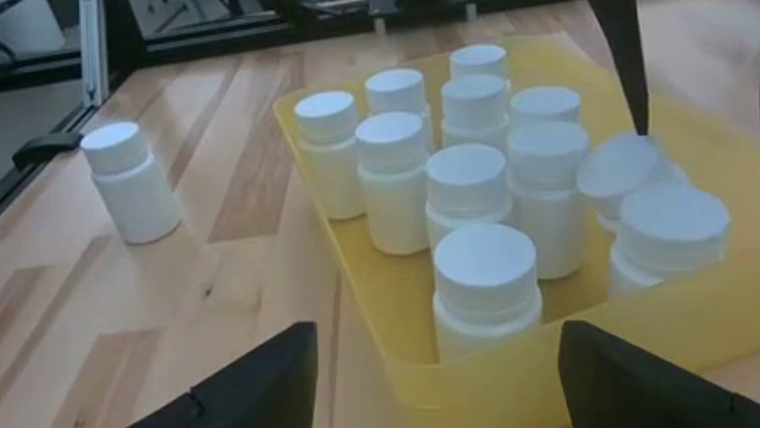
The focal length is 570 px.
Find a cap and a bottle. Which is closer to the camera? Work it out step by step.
Cap: at (326, 115), depth ≈ 32.1 cm
Bottle: at (549, 143), depth ≈ 25.7 cm
Compare the depths: 25.7 < 32.1
Closer: bottle
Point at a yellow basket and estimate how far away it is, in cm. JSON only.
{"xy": [479, 400], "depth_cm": 19.0}
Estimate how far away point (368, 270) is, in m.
0.319
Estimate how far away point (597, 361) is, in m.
0.089
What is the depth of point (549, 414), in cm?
21.2
